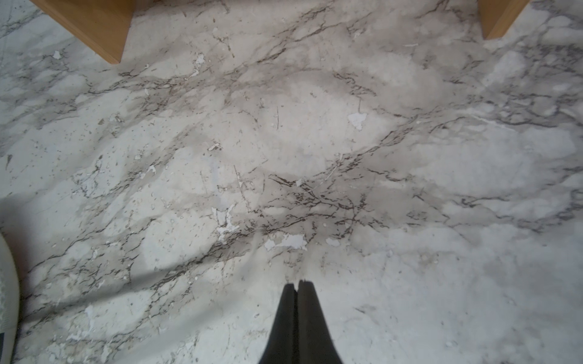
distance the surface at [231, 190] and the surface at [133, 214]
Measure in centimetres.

~9.1 cm

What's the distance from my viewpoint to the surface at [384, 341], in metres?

~0.137 m

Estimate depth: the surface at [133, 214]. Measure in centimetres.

~17.9 cm

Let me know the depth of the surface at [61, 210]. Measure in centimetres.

~18.9 cm

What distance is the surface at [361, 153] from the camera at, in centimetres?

~16.7 cm

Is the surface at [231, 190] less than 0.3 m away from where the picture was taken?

yes

